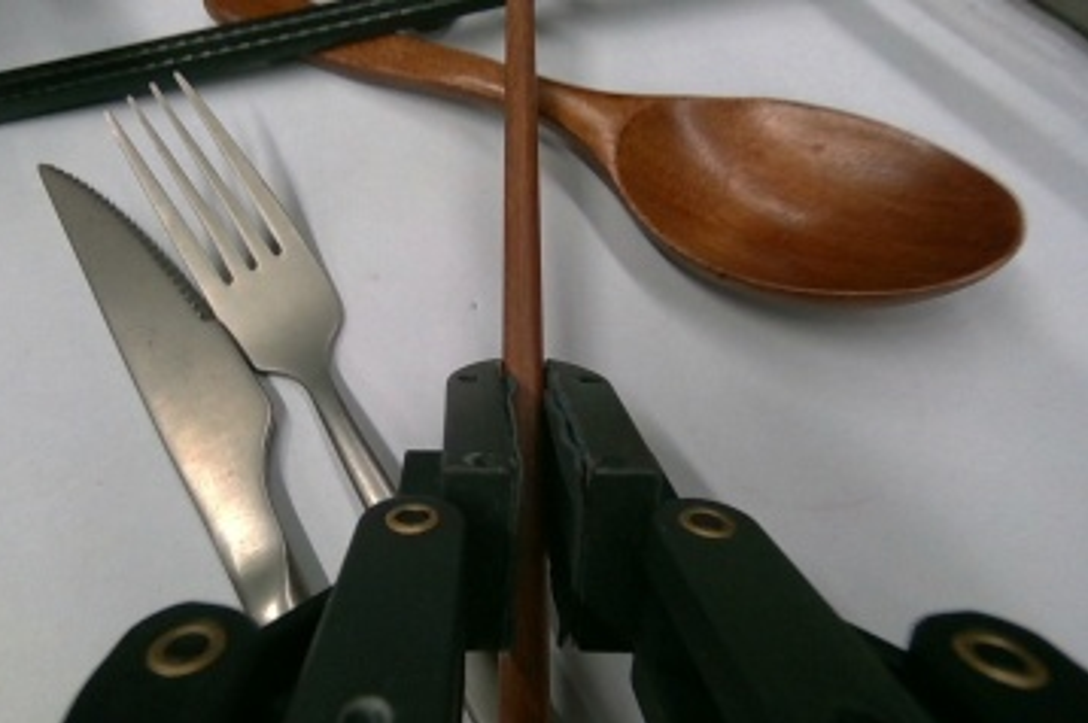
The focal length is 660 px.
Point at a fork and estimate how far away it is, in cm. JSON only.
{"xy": [259, 277], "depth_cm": 13.6}
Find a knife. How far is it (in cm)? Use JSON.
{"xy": [202, 393], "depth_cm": 12.7}
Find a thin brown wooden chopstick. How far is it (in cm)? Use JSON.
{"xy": [524, 663], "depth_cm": 8.1}
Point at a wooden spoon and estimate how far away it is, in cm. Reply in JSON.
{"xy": [812, 205], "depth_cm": 11.4}
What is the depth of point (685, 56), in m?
0.146
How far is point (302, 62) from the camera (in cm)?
16.4
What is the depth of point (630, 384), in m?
0.118
